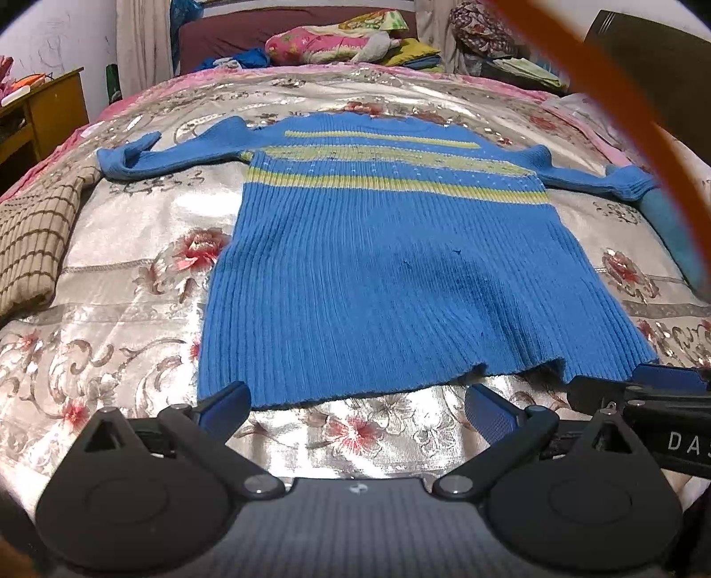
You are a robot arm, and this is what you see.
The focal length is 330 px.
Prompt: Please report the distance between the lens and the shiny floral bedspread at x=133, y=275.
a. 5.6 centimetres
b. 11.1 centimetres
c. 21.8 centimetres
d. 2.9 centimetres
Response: c.

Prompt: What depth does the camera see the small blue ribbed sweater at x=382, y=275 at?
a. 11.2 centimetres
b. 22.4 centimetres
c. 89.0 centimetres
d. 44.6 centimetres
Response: b.

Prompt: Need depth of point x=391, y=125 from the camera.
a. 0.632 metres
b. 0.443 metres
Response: b.

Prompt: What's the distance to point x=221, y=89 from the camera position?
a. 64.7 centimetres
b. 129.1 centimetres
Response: a.

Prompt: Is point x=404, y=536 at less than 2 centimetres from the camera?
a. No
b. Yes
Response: a.

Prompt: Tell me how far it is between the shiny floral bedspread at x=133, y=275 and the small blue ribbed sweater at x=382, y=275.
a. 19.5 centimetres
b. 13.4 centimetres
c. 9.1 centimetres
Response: a.

